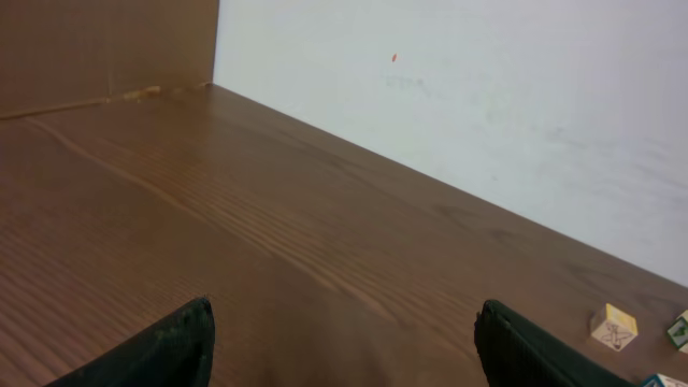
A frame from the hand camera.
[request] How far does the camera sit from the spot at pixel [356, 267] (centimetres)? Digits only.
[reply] 37.2
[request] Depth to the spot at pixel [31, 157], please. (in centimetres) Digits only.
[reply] 37.8
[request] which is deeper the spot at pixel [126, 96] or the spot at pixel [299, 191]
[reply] spot at pixel [126, 96]
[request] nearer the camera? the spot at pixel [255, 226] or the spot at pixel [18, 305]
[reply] spot at pixel [18, 305]
